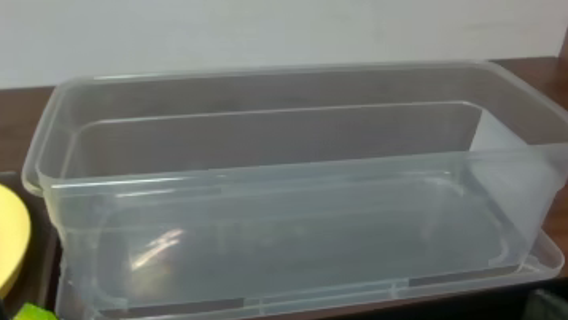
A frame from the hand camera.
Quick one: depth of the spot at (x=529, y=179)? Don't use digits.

Twelve inches.

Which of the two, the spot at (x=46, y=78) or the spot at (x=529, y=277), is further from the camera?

The spot at (x=46, y=78).

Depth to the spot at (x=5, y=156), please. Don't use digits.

Eighteen inches.

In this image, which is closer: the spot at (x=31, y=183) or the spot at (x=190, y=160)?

The spot at (x=31, y=183).

